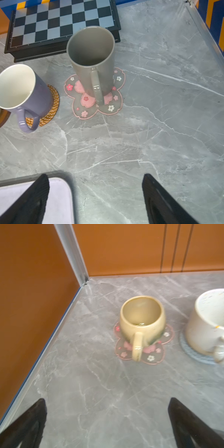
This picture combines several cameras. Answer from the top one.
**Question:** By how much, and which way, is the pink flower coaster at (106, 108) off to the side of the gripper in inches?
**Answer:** 1.1 in right

